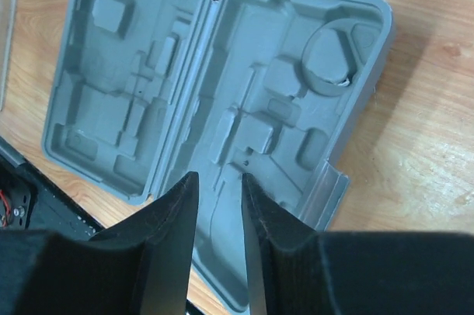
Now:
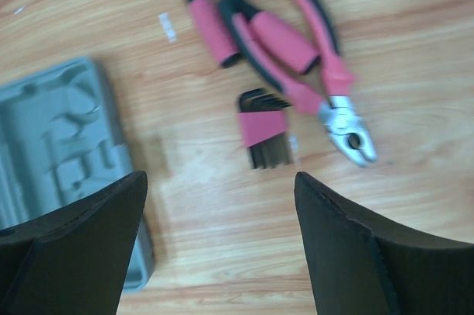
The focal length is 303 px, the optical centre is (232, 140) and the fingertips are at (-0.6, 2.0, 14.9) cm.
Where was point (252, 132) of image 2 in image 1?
out of view
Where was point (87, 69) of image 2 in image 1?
[374, 20]
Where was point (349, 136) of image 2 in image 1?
out of view
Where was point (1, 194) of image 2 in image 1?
[179, 97]
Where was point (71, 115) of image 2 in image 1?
[303, 67]
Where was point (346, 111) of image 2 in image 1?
out of view
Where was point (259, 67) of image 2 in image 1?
out of view
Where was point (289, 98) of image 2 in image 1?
out of view
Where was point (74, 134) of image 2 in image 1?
[291, 95]
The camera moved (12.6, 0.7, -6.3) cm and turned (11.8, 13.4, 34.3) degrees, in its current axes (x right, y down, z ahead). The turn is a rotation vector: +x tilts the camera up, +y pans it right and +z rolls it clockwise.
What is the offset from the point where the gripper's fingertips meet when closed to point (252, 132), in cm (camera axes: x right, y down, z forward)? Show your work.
Match in image 1: out of view, so can't triangulate
Depth ≈ 23.7 cm
Right of the camera = (x - centre x) × depth / focal length = (252 - 232) × 23.7 / 303 = 1.6 cm
Down from the camera = (y - centre y) × depth / focal length = (132 - 140) × 23.7 / 303 = -0.6 cm
From the fingertips = (right, down, depth) - fingertips = (1.6, -0.6, 23.7) - (-0.6, 2.0, 14.9) = (2.2, -2.6, 8.8) cm
Between the fingers? no
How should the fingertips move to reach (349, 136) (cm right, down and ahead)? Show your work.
Match in image 1: out of view, so can't triangulate
Depth ≈ 21.7 cm
Right of the camera = (x - centre x) × depth / focal length = (349 - 232) × 21.7 / 303 = 8.4 cm
Down from the camera = (y - centre y) × depth / focal length = (136 - 140) × 21.7 / 303 = -0.3 cm
From the fingertips = (right, down, depth) - fingertips = (8.4, -0.3, 21.7) - (-0.6, 2.0, 14.9) = (9.0, -2.3, 6.8) cm
Between the fingers? no
